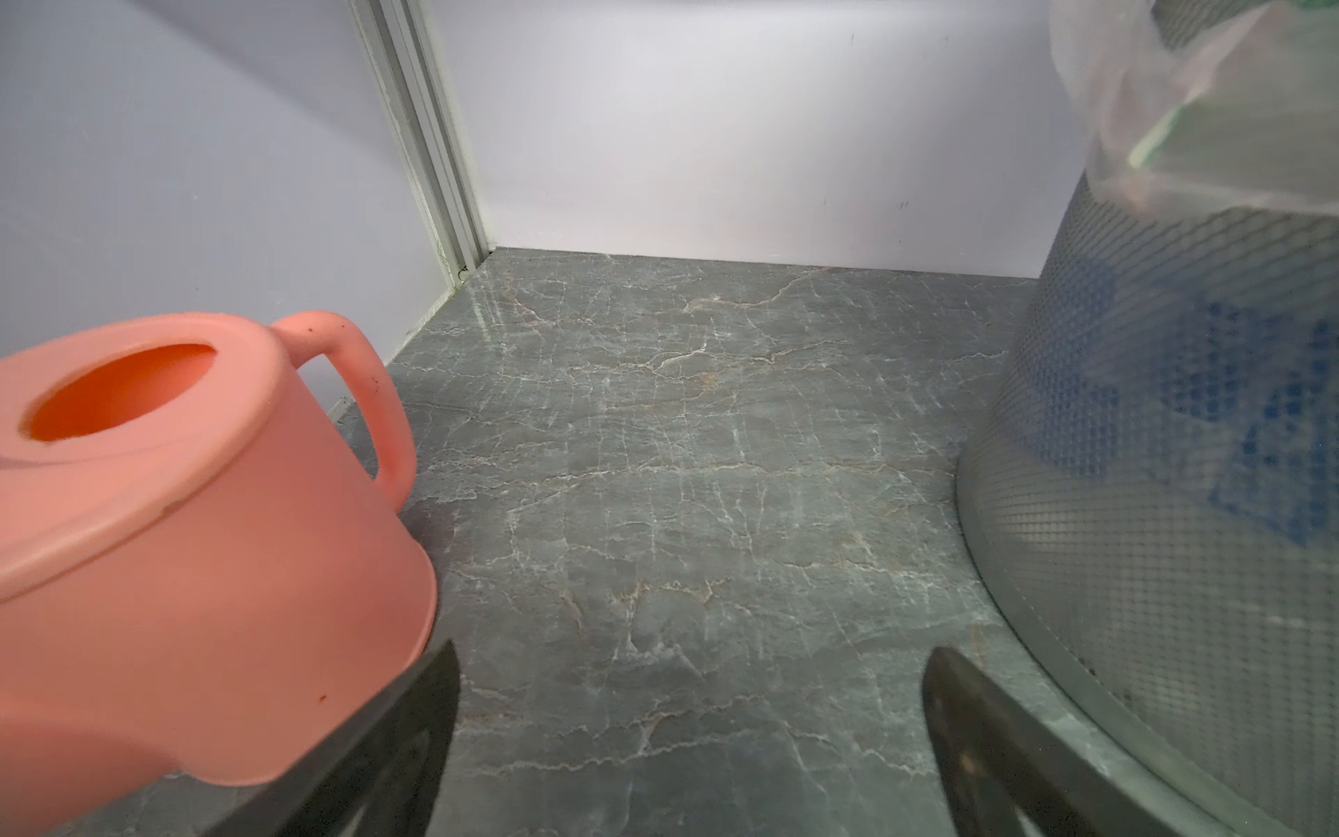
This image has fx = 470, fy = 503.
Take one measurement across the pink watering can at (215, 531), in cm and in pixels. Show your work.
Physical span ≈ 14.0 cm
Edges: (213, 314), (219, 783)
Span in pixels = sqrt((219 - 213)^2 + (783 - 314)^2) = 469 px
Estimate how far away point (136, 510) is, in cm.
9.9
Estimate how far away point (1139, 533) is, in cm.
13.7
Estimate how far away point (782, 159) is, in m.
0.379
